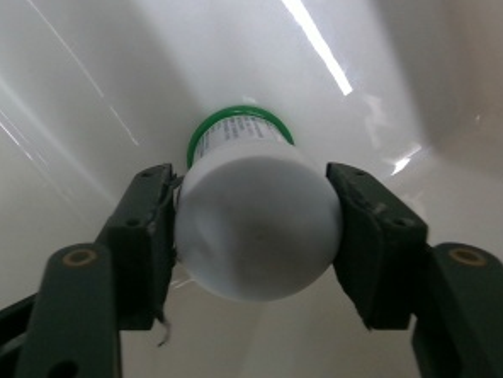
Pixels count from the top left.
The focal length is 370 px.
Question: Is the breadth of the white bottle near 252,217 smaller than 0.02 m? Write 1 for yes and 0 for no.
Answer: 0

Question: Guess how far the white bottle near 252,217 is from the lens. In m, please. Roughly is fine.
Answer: 0.08 m.

